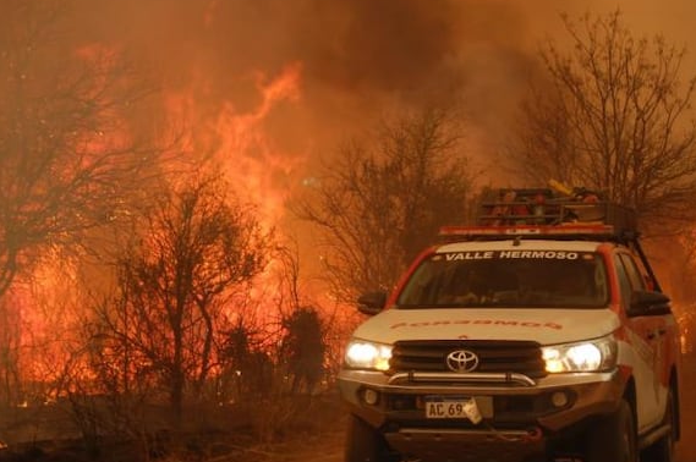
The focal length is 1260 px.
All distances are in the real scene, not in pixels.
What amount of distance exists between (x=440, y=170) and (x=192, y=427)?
1147 cm

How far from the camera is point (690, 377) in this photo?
955 inches

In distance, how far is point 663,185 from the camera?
83.9 ft

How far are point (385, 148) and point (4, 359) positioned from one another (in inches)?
386

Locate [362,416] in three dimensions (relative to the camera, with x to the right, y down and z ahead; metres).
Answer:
(0.10, 1.26, 8.55)

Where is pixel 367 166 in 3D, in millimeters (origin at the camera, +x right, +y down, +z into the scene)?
(393, -1292, 25427)

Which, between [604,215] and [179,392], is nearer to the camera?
[604,215]

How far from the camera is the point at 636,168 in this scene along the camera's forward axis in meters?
25.3

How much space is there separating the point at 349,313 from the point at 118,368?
1059 centimetres

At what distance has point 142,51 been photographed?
28937mm

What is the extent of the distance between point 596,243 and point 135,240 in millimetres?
12504

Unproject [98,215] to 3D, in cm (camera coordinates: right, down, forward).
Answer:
(-463, -28, 2337)

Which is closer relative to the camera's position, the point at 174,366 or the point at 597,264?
the point at 597,264

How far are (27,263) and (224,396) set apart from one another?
315 inches

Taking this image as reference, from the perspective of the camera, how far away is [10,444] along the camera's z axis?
16016mm

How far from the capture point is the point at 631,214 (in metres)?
11.8

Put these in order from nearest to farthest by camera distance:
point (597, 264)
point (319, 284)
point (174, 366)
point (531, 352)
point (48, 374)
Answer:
point (531, 352) < point (597, 264) < point (174, 366) < point (48, 374) < point (319, 284)

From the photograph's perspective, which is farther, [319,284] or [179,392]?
[319,284]

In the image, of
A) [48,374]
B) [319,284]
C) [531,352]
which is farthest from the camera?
[319,284]

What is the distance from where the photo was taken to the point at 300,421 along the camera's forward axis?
50.9ft

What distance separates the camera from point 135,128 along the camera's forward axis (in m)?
26.7

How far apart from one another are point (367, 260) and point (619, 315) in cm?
1604

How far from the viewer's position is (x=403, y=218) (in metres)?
25.3
